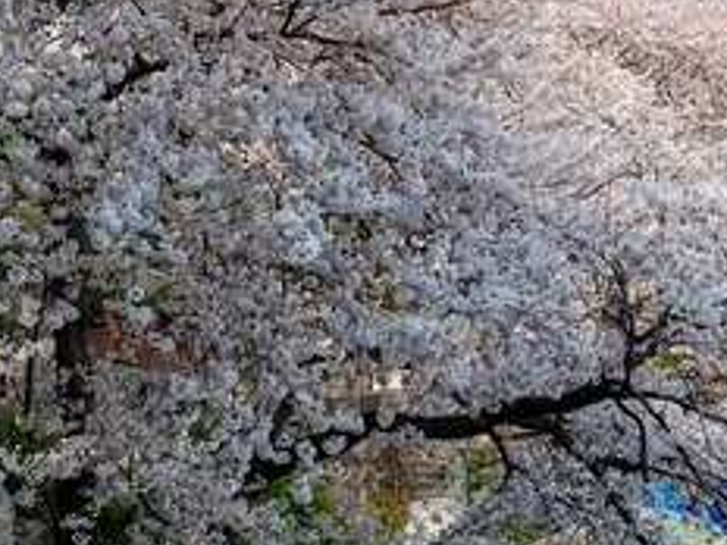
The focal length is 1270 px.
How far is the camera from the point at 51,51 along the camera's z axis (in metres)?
7.04

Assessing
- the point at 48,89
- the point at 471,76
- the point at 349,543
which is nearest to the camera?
the point at 48,89

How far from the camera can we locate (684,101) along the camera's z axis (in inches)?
1009

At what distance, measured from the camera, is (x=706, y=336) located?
7811 millimetres

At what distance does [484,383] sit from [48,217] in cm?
297

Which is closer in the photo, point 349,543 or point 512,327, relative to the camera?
point 512,327

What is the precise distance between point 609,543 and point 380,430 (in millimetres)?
2375

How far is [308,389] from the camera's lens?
7723mm

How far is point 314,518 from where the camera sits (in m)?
10.9

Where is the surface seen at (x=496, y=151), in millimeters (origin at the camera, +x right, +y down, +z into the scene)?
(840, -768, 7982)

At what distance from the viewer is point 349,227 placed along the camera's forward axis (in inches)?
308

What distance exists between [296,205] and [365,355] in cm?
152

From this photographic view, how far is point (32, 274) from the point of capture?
7172mm

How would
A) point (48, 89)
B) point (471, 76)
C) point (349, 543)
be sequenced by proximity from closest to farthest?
point (48, 89), point (471, 76), point (349, 543)

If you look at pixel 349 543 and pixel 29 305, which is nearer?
pixel 29 305

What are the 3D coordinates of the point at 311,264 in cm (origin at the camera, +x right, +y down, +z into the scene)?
(-31, -5, 766)

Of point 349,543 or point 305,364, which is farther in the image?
point 349,543

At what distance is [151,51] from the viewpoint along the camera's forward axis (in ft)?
24.1

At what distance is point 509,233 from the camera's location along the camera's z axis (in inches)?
300

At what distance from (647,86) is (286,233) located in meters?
17.2

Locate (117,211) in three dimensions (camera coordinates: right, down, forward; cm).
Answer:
(-119, -30, 614)

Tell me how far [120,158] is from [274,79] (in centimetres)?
105

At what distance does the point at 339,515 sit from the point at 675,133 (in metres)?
9.84
